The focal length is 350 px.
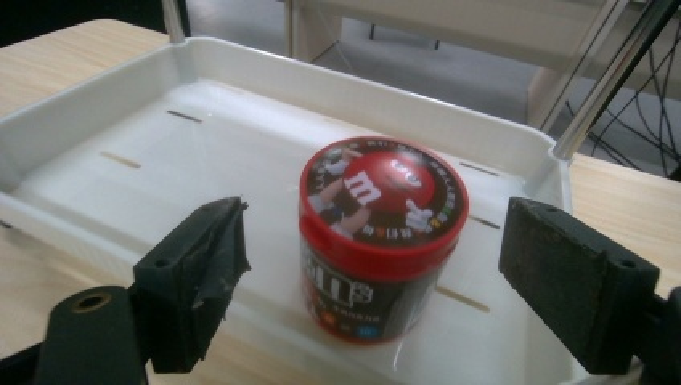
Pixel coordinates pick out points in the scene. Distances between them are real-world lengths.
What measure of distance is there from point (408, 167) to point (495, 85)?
2.06 m

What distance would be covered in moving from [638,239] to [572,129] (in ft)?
0.50

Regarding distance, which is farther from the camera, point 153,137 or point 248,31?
point 248,31

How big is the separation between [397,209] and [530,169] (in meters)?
0.18

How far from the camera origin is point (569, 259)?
7.6 centimetres

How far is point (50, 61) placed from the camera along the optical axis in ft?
1.31

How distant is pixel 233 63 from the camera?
1.021 feet

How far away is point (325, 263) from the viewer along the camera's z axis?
12.5cm

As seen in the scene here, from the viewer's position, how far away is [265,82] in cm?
31.0

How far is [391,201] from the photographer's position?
0.12 m

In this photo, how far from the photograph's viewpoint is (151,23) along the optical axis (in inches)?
48.91

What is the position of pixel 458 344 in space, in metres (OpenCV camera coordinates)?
(0.059, 0.076, 0.174)

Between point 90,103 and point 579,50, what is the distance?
1.59 meters

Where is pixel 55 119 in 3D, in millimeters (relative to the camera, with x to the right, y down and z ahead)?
(-184, -47, 224)

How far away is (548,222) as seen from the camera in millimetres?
82

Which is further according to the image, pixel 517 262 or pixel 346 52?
pixel 346 52

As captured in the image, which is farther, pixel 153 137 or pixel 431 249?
pixel 153 137

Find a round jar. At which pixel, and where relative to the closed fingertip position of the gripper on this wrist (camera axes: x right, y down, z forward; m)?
(378, 241), offset (0.004, 0.009, 0.000)
